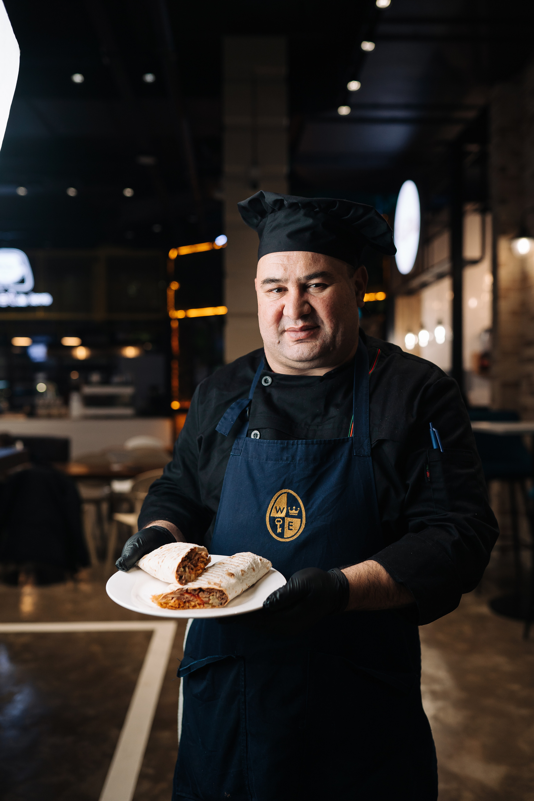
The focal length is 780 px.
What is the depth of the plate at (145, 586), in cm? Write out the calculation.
Opposite edges: (107, 581), (284, 584)
Physical size ~ 24.9 cm
Size in the image = sqrt((284 - 107)**2 + (584 - 581)**2) = 177 px
Distance from the camera = focal length * physical size / size in the image = 780 * 24.9 / 177 = 109.7 cm
